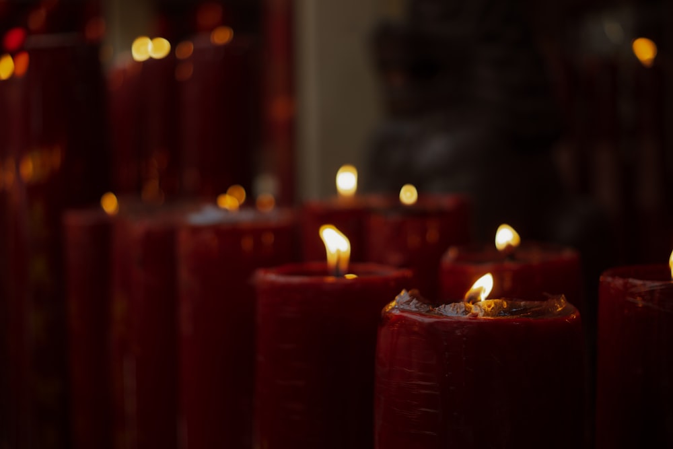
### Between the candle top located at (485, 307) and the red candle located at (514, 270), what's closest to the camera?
The candle top.

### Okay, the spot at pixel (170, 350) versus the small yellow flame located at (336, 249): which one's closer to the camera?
The small yellow flame located at (336, 249).

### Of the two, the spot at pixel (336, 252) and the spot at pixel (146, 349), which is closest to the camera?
The spot at pixel (336, 252).

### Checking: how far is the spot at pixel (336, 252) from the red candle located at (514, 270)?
Roughly 8.9 cm.

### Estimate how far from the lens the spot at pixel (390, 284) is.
Roughly 49.4 cm.

